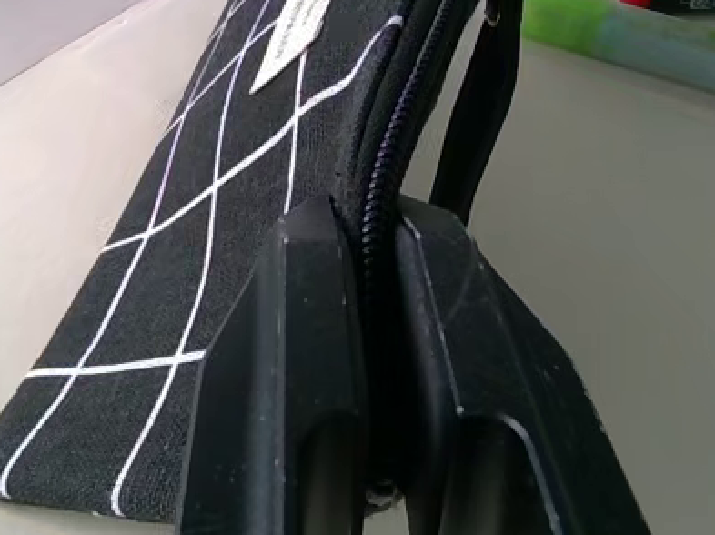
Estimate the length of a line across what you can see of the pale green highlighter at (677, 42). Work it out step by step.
True size ≈ 2.1 cm
Edge pixels: (667, 77), (684, 21)
Size in the image = √((684 − 667)² + (77 − 21)²) = 59 px
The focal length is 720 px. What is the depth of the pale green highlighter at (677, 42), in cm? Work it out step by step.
Depth = focal length × true size / size in the image = 720 × 2.1 / 59 = 25.6 cm
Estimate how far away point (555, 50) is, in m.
0.279
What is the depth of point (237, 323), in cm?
7.0
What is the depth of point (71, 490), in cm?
13.4
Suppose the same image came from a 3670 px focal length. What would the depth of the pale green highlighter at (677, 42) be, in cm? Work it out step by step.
Depth = focal length × true size / size in the image = 3670 × 2.1 / 59 = 130.6 cm
